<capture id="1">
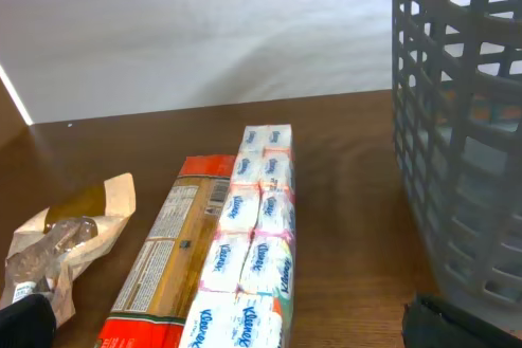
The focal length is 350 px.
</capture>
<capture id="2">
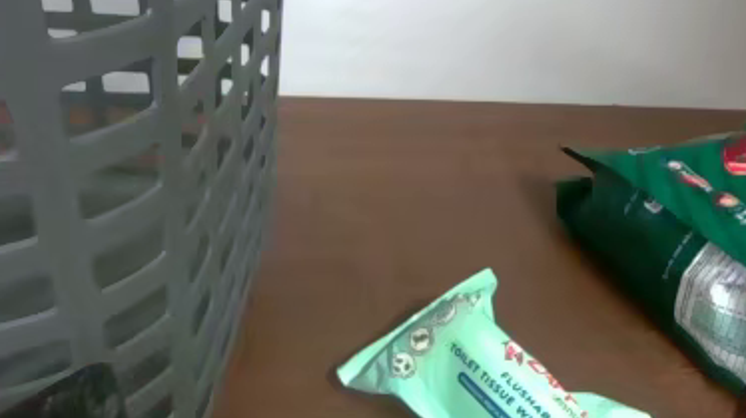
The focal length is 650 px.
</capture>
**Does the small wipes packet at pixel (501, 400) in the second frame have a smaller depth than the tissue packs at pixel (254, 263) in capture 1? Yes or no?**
no

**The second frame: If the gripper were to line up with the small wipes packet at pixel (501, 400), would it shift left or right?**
right

